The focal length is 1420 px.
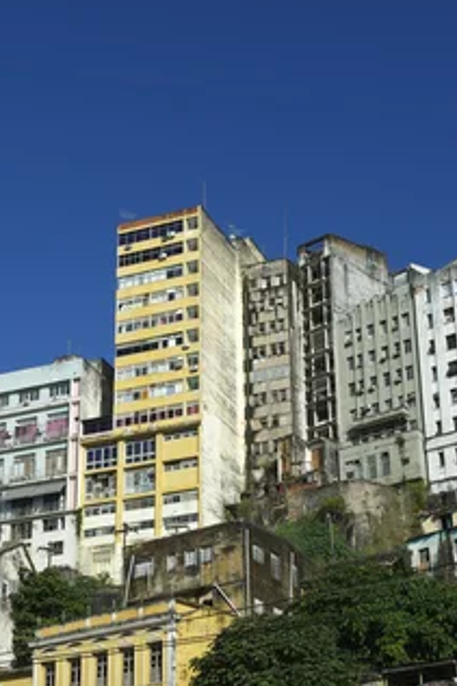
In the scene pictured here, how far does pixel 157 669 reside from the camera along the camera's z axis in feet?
198

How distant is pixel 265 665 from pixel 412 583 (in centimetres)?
898

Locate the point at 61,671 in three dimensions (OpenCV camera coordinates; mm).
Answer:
(-7477, 14795, 63086)

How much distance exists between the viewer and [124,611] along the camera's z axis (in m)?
63.3

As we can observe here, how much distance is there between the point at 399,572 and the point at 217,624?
449 inches

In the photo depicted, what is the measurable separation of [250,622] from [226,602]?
8.27 m

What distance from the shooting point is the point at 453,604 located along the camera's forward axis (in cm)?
5768

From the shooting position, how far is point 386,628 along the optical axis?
56760 mm

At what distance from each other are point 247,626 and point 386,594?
6144mm

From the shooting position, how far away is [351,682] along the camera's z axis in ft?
180

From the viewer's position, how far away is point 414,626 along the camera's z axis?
56389 mm

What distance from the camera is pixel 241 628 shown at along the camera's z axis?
5808 centimetres

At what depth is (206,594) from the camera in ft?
228

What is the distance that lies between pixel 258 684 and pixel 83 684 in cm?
1131

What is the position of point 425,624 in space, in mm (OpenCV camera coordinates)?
(7854, 11253, 56529)

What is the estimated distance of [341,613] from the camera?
59.0m

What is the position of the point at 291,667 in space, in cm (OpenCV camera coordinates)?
(243, 1257, 5455)

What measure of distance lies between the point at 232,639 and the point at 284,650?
2.85 meters
